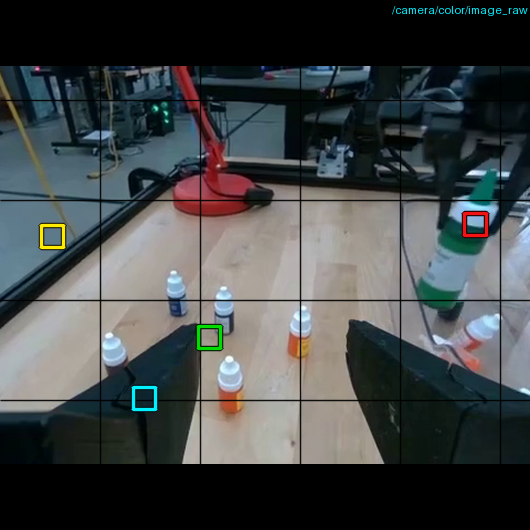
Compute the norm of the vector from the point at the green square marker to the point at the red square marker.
Measured point to point, the point at the green square marker and the point at the red square marker are 239 mm apart.
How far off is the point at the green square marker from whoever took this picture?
Judging by eye, the point at the green square marker is 332 mm from the camera.
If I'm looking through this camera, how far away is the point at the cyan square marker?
The scene depth at the point at the cyan square marker is 60 mm.
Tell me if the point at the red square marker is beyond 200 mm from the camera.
yes
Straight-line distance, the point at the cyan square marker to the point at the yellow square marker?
distance from the point at the cyan square marker to the point at the yellow square marker is roughly 2496 mm
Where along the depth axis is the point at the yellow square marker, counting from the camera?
In this image, the depth of the point at the yellow square marker is roughly 2162 mm.
